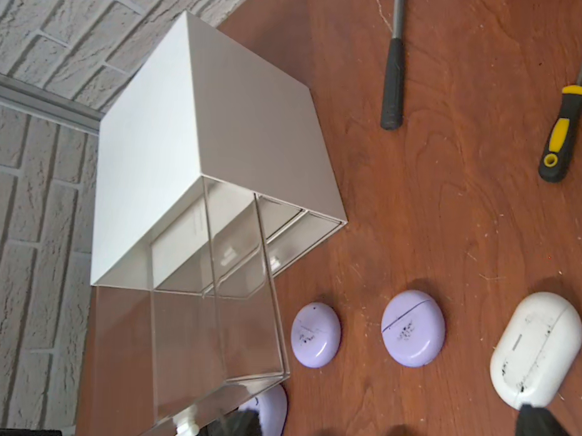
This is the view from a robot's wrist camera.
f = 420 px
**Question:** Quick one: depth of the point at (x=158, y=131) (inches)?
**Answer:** 14.5 in

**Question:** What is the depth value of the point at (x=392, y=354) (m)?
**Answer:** 0.297 m

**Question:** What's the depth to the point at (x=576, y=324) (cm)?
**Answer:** 21.3 cm

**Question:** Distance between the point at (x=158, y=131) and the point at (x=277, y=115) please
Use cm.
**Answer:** 9.9 cm

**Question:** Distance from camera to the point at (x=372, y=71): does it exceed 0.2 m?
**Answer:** yes

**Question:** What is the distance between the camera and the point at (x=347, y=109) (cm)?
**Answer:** 41.8 cm

